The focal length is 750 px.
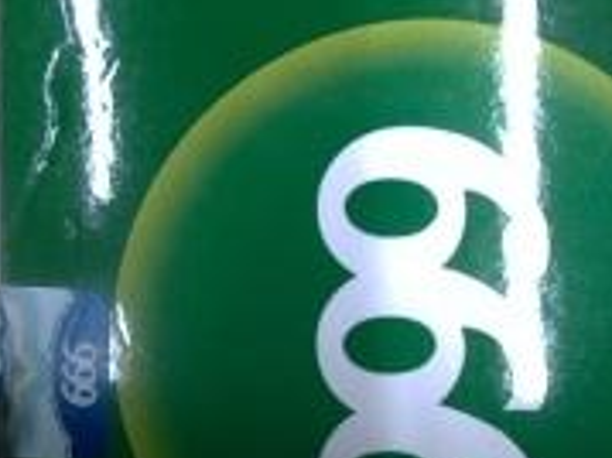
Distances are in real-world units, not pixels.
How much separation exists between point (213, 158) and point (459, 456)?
36 millimetres

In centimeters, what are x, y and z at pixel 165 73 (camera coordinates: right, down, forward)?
(-1.3, -1.4, 6.9)

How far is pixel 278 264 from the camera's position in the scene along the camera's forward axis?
69 mm

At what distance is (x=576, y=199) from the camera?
0.069 metres

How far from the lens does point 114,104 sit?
7.0cm

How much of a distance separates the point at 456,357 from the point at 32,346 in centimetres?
4.0

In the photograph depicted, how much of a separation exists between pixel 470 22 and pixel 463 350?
30 millimetres

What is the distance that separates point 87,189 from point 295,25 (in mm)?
24

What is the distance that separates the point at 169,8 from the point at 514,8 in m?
0.032

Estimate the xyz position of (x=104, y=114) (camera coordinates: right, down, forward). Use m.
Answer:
(-0.019, -0.011, 0.070)

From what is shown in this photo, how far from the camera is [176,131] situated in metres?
0.069

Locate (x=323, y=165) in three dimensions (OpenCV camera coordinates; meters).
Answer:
(0.002, -0.006, 0.069)

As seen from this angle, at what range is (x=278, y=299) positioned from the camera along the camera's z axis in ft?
0.228

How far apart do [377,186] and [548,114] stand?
0.017m

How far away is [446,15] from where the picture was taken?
6.9 cm

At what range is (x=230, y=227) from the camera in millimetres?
69

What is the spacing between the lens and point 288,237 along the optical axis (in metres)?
0.069

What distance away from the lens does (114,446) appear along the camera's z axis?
7.0 cm
